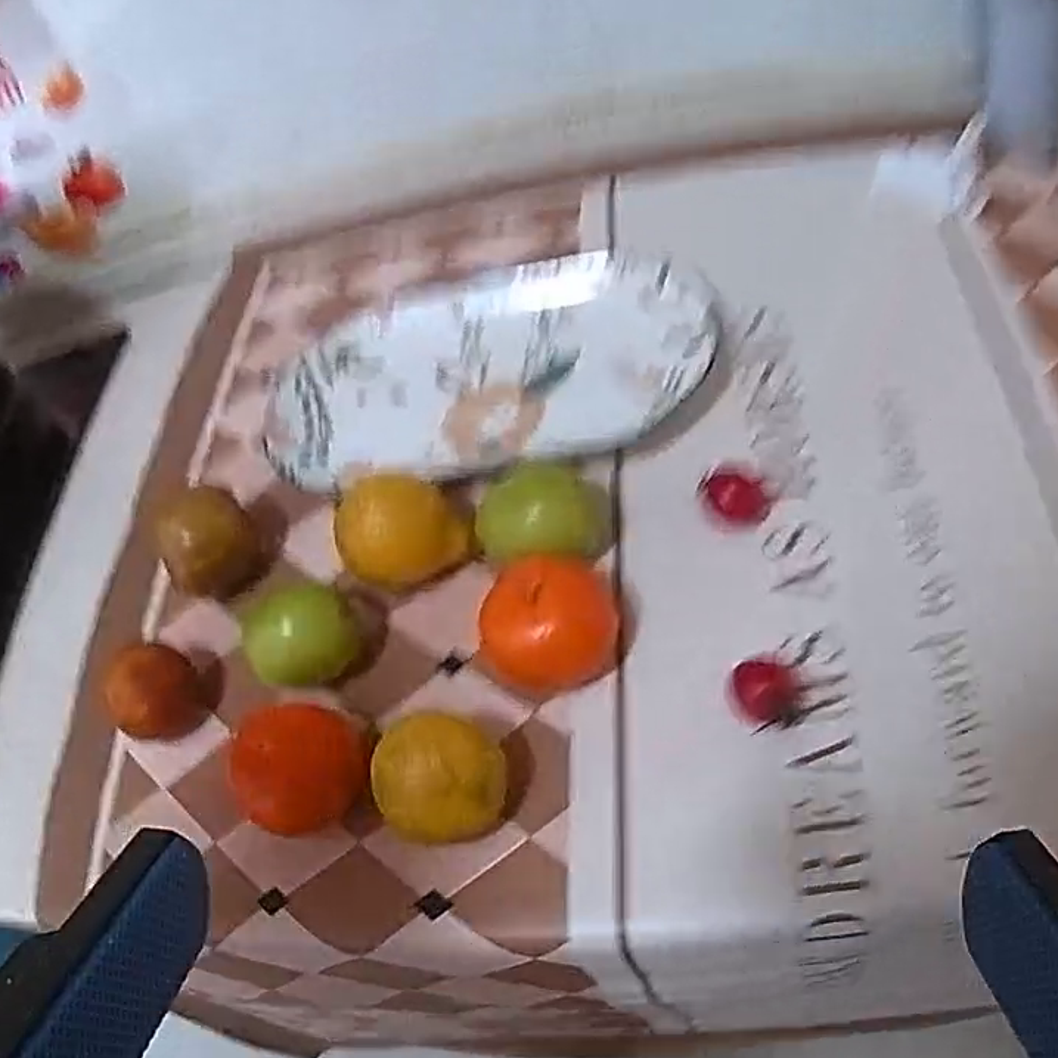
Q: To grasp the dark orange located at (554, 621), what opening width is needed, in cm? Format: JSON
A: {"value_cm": 6.4}
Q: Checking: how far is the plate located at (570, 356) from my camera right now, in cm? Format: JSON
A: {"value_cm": 53.8}
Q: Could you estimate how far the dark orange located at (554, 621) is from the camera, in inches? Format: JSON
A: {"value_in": 15.9}
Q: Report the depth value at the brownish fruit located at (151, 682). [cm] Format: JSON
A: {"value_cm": 43.9}
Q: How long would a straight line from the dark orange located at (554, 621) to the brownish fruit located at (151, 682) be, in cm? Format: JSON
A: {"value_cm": 21.9}
